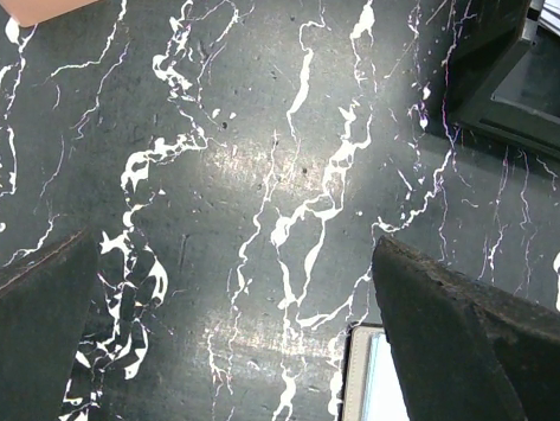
Input: So how far is point (244, 19) from point (527, 133)?
A. 75.0 centimeters
B. 20.7 centimeters
C. 39.4 centimeters
Output: B. 20.7 centimeters
Input: checking depth order, point (500, 371) or point (322, 114) nearer the camera?
A. point (322, 114)
B. point (500, 371)
Output: B. point (500, 371)
Input: Less than 18 centimeters from the camera: is that where point (301, 64) is?
A. No
B. Yes
Output: A. No
